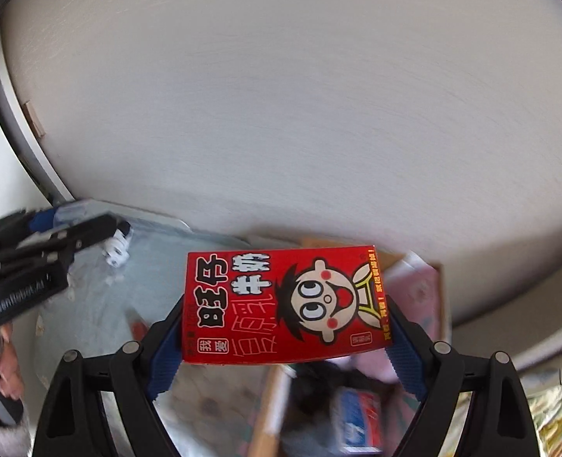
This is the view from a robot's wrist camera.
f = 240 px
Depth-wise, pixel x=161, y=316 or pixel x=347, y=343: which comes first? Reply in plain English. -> The nearer to the camera, of pixel x=161, y=316 and pixel x=347, y=343, is pixel x=347, y=343.
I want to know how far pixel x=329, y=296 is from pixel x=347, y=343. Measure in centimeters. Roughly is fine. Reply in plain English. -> The actual distance between pixel x=329, y=296 and pixel x=347, y=343 is close to 2 cm.
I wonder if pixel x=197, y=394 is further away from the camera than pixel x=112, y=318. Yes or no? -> No
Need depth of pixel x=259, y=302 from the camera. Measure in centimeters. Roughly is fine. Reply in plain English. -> As far as I can tell, pixel x=259, y=302 is 9 cm from the camera.
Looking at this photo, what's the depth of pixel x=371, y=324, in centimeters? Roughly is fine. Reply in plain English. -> Seen from the camera, pixel x=371, y=324 lies at a depth of 9 cm.
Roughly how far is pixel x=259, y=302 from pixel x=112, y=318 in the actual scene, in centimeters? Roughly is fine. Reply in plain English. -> As the crow flies, pixel x=259, y=302 to pixel x=112, y=318 is 36 cm.
